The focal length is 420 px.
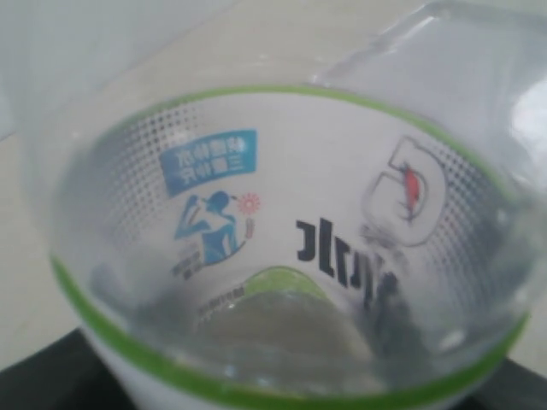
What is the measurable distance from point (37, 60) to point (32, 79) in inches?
0.70

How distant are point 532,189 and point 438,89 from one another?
109 mm

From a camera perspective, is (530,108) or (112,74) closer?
(530,108)

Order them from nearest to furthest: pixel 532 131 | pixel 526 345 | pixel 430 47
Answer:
pixel 526 345, pixel 532 131, pixel 430 47

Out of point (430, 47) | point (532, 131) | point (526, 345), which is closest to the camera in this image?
point (526, 345)

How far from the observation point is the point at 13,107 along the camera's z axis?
1.255ft

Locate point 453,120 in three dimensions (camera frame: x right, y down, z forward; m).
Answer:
(0.124, -0.045, 0.290)

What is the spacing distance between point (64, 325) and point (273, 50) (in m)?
0.301

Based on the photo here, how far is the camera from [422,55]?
1.171 feet

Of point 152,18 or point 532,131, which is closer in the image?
point 532,131

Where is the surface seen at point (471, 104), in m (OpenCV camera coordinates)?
(0.140, -0.057, 0.298)

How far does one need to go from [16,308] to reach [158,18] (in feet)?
1.041

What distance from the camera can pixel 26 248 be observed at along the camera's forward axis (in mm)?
274

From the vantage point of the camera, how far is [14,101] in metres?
0.381

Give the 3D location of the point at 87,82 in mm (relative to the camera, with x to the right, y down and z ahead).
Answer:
(-182, -102, 419)

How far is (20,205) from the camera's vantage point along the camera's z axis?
30.9cm

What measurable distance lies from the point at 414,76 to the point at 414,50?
0.137 feet

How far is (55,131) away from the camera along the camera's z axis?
37.9 cm

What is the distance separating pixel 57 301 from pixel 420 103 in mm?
270

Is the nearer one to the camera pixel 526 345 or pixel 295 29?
pixel 526 345

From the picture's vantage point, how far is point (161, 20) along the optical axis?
0.444m

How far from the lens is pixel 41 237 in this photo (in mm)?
279

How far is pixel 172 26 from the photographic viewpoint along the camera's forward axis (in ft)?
1.496
